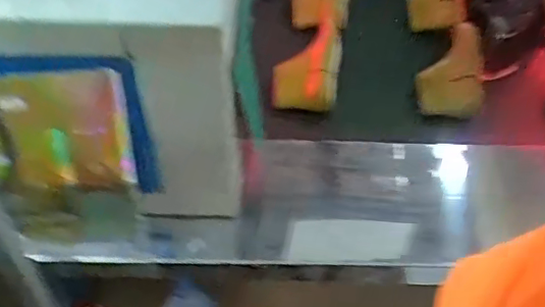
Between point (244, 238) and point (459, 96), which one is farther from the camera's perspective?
point (459, 96)

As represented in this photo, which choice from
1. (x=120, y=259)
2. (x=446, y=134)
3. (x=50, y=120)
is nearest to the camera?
(x=50, y=120)

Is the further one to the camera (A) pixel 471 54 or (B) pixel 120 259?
(A) pixel 471 54

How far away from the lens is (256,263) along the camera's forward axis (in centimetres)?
83.8

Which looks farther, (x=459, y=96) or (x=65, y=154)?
(x=459, y=96)

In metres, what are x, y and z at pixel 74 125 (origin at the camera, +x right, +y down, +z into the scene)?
(-0.237, -0.033, 0.712)

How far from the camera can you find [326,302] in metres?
1.423

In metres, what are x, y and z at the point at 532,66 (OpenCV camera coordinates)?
(0.483, -0.161, 1.098)

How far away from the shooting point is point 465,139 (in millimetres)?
1045

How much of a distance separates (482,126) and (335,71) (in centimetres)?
29.0

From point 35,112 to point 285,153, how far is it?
423 millimetres

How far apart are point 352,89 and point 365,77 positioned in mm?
41

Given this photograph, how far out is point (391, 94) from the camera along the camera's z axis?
3.571 feet

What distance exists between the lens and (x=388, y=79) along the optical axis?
110.5 cm

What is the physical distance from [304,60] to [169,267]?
1.401ft

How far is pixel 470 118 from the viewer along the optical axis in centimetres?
104.8

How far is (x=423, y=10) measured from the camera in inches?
46.77

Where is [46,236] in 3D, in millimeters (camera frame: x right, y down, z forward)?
(-316, 115, 834)

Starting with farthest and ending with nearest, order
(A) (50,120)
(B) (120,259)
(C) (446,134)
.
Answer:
(C) (446,134) > (B) (120,259) > (A) (50,120)

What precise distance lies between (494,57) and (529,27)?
0.257 ft

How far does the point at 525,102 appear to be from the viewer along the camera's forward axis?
1.087 meters

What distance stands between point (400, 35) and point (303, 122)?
0.295 m

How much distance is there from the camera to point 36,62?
645 mm
